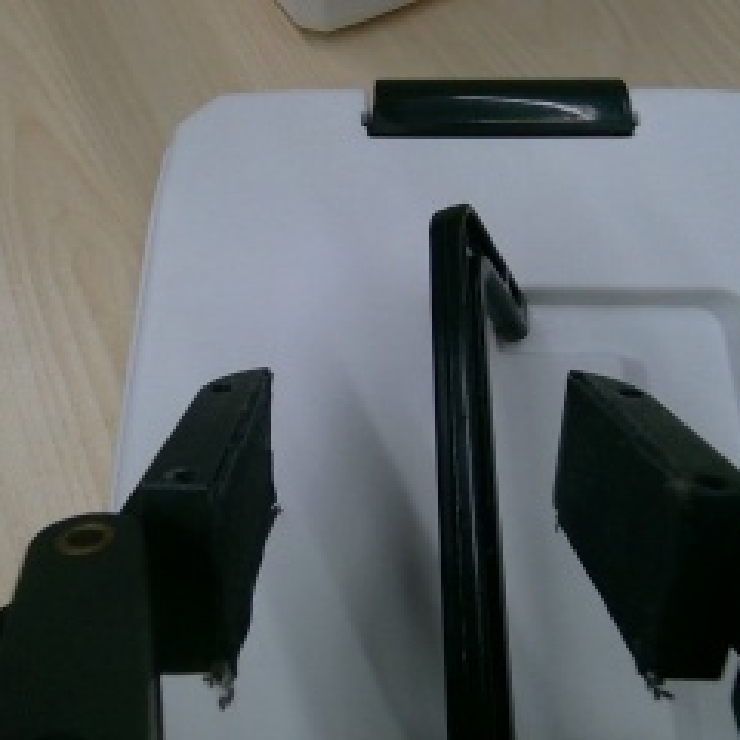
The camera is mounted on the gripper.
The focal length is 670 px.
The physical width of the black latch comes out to 1.4 cm.
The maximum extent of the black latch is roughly 6.6 cm.
